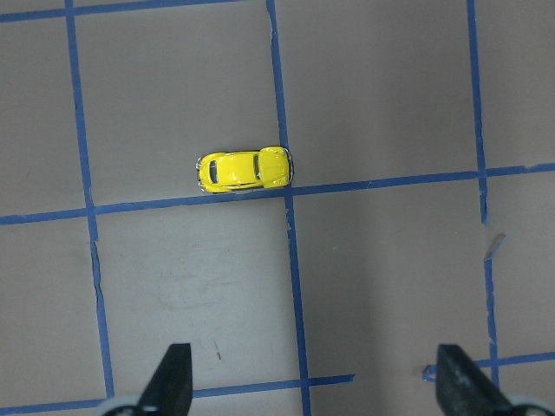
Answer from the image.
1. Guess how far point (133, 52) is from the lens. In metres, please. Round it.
approximately 0.48 m
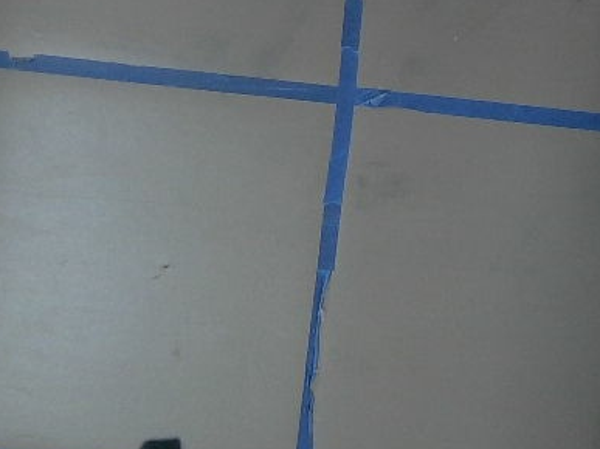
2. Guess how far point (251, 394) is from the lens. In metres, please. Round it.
approximately 0.44 m
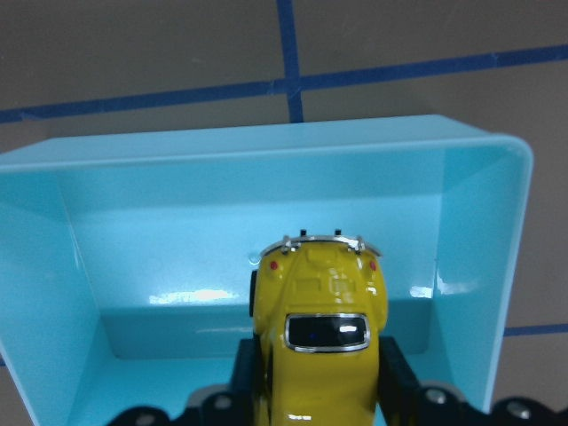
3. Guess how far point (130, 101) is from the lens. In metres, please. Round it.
approximately 0.29 m
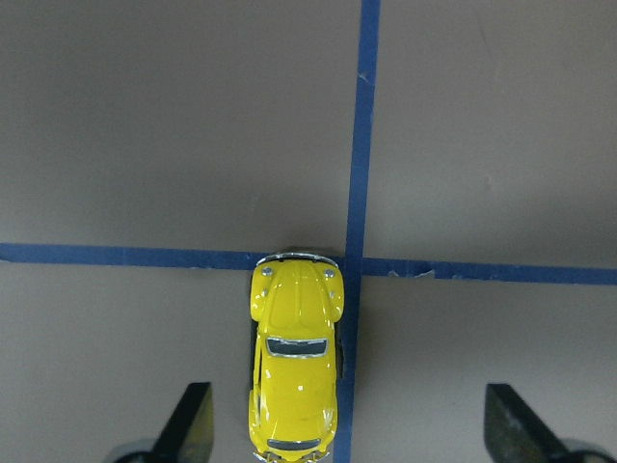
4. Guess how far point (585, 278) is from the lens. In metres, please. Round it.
approximately 0.26 m
